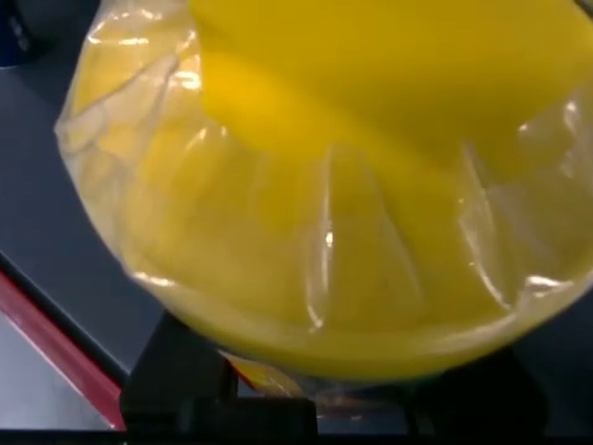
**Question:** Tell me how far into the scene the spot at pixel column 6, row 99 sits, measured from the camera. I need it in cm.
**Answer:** Approx. 40.5 centimetres.

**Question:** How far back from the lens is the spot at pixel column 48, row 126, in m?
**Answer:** Approx. 0.384 metres.

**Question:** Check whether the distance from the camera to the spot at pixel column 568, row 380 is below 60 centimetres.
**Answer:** Yes.

